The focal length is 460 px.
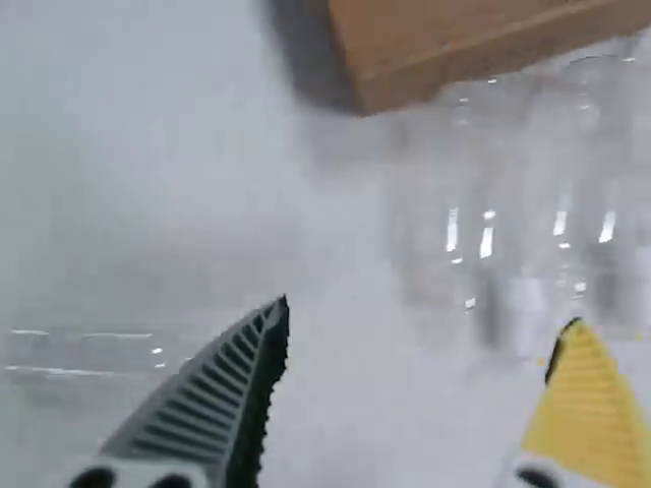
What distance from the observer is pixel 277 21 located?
251 millimetres

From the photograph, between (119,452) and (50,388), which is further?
(50,388)

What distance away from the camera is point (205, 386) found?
0.303 ft

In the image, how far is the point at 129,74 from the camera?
0.262 m

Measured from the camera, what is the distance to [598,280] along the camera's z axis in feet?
0.735

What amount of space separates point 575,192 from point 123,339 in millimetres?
253

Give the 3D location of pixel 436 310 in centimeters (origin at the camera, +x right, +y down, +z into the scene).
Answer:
(5.6, 3.3, 23.4)

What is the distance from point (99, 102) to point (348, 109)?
0.144 m

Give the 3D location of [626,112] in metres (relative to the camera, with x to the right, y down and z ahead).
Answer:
(0.144, -0.065, 0.222)

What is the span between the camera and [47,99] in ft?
0.885

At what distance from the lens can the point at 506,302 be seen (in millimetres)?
229

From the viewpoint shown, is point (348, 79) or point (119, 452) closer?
point (119, 452)

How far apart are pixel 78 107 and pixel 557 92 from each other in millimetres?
262

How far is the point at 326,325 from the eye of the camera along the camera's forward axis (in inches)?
9.59

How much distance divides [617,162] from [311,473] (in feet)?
0.721

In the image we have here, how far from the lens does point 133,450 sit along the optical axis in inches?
3.00
